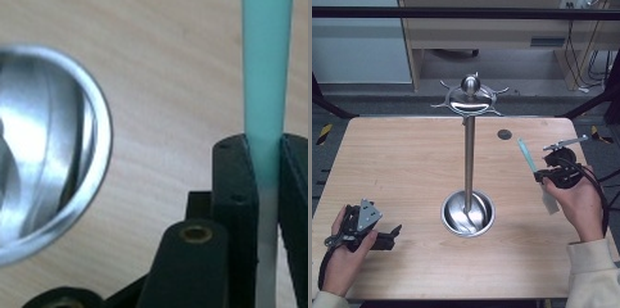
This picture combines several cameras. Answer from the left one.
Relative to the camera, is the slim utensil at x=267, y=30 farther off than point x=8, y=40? No
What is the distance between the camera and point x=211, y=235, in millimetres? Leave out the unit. 69
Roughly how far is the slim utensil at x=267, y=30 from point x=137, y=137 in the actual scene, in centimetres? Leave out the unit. 18.3
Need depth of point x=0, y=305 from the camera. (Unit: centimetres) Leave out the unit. 24.7
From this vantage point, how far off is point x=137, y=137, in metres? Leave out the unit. 0.262
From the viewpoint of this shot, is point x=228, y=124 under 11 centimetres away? No
